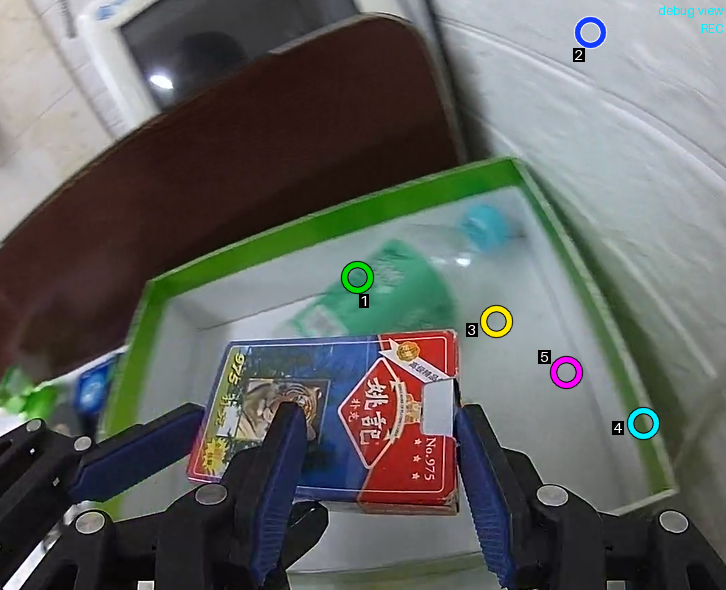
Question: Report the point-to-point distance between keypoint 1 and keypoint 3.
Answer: 8.9 cm.

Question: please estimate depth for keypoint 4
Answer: 12.9 cm.

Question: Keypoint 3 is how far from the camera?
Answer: 24.9 cm.

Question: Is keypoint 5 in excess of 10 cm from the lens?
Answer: Yes.

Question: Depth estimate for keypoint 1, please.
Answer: 23.2 cm.

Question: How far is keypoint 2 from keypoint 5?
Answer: 17.1 cm.

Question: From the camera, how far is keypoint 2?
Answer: 11.9 cm.

